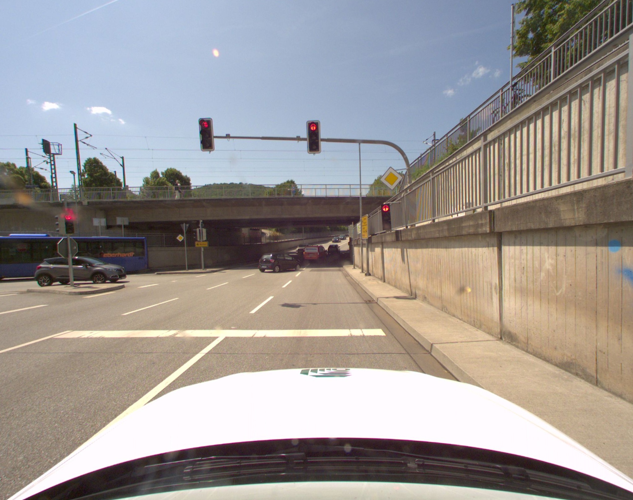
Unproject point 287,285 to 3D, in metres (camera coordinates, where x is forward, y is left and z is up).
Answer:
(14.37, 1.37, -1.65)

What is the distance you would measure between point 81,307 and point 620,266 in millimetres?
11605

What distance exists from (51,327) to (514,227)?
28.7ft

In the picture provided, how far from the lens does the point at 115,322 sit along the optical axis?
6.93 metres

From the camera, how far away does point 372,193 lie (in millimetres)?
30047

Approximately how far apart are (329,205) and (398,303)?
2482cm

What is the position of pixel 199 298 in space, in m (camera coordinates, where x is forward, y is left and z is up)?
(10.74, 4.11, -1.66)

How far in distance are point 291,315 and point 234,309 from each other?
1.86 m

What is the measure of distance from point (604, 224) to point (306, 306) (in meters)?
6.86

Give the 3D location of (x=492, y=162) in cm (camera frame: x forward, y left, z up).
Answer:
(473, -274, 135)

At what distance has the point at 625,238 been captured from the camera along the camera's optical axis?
261cm

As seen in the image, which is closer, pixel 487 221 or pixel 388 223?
pixel 487 221

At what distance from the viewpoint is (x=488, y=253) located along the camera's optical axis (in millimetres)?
4783

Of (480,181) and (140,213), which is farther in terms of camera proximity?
(140,213)

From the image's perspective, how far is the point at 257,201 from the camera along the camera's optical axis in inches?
1132

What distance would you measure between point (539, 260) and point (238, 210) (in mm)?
29480

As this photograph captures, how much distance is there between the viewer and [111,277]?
17.2 meters

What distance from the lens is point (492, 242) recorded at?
464 centimetres

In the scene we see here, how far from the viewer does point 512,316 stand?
167 inches

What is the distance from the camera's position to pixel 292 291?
11961mm

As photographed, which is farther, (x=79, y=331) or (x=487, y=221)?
(x=79, y=331)

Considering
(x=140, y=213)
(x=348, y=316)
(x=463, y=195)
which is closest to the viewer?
(x=463, y=195)

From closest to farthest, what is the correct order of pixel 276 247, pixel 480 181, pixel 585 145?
pixel 585 145 < pixel 480 181 < pixel 276 247
